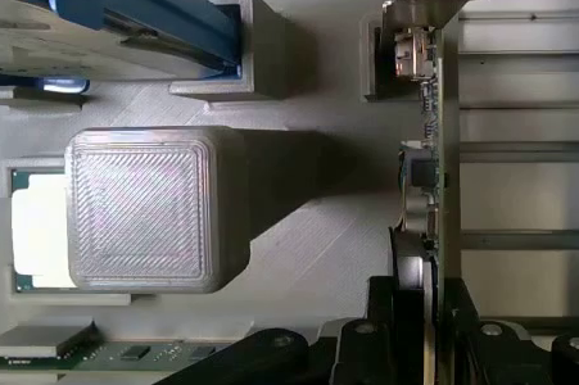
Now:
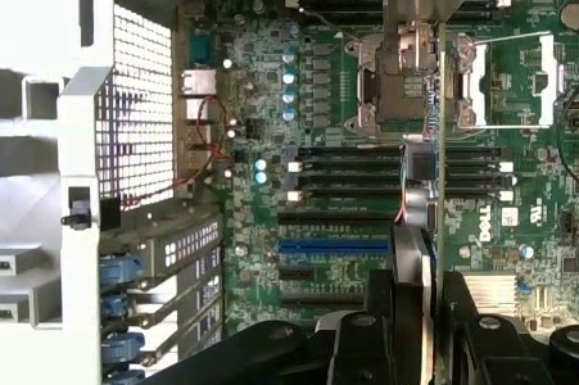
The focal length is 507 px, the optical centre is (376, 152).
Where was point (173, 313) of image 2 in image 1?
out of view
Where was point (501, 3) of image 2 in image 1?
out of view
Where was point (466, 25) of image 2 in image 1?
out of view
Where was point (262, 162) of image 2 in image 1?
out of view
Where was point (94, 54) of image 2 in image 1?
out of view
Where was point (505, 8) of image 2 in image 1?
out of view
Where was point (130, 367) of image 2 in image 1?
out of view
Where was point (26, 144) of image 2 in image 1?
[314, 144]
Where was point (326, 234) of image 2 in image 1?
out of view
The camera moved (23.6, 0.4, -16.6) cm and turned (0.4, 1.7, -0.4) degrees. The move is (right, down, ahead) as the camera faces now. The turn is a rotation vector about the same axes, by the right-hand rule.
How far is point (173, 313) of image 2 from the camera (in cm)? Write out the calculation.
Same point in image 1: out of view, so can't triangulate
Estimated depth ~ 29.0 cm
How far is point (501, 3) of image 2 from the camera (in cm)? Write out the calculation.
Same point in image 1: out of view, so can't triangulate
Estimated depth ~ 34.3 cm
